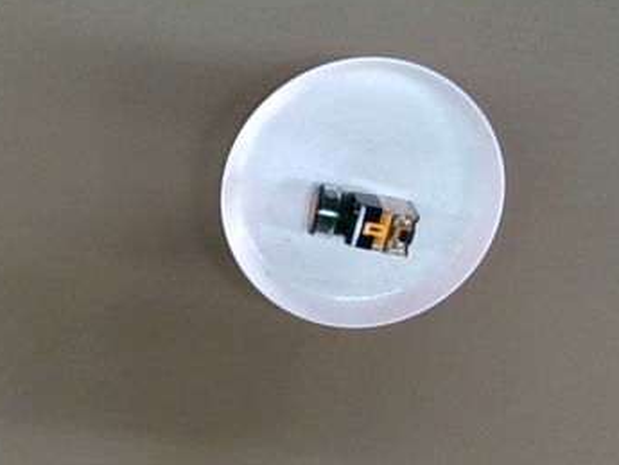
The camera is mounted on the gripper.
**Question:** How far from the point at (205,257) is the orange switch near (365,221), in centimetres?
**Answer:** roughly 12 centimetres

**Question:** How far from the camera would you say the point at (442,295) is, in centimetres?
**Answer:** Looks like 49 centimetres.

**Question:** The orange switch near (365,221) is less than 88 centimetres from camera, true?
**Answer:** yes

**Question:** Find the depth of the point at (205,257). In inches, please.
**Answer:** Roughly 19 inches.

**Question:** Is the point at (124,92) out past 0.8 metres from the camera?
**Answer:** no

